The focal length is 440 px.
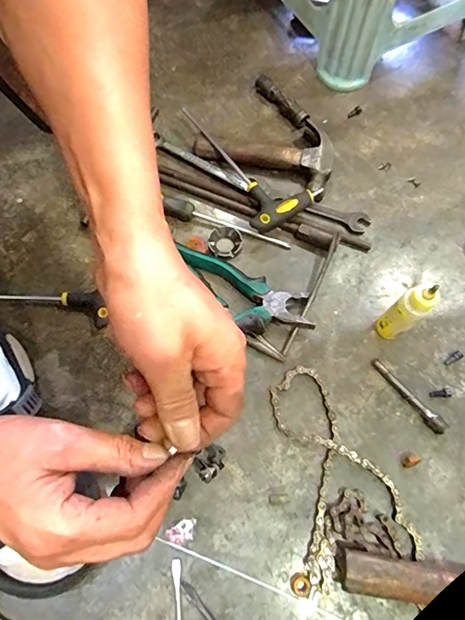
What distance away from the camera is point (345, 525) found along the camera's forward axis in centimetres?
40.3

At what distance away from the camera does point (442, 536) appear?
0.415 metres

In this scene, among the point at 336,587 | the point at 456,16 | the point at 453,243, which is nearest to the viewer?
the point at 336,587

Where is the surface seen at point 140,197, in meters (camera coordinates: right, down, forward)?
(-0.052, -0.064, 0.249)

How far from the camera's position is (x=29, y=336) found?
0.484 meters

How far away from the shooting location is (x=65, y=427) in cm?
25.1

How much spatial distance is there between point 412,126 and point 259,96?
0.215 metres

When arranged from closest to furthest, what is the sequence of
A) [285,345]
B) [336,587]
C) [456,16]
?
[336,587] < [285,345] < [456,16]

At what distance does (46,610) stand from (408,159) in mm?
646

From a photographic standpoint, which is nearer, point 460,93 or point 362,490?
point 362,490

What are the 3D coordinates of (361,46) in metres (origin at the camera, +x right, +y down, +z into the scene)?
(0.169, -0.346, 0.574)

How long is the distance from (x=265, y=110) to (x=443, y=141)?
244 mm

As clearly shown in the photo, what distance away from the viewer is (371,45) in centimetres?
57.7

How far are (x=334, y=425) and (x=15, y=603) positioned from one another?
33.6 centimetres

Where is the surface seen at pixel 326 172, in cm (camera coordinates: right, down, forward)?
(11.7, -17.0, 53.9)

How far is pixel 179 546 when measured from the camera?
1.349ft

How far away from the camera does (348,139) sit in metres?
0.595

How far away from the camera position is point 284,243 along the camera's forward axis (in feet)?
1.715

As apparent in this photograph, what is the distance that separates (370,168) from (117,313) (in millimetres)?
453

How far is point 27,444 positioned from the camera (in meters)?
0.240

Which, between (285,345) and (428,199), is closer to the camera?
(285,345)

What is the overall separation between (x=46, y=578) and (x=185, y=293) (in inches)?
12.08

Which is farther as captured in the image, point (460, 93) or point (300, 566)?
point (460, 93)
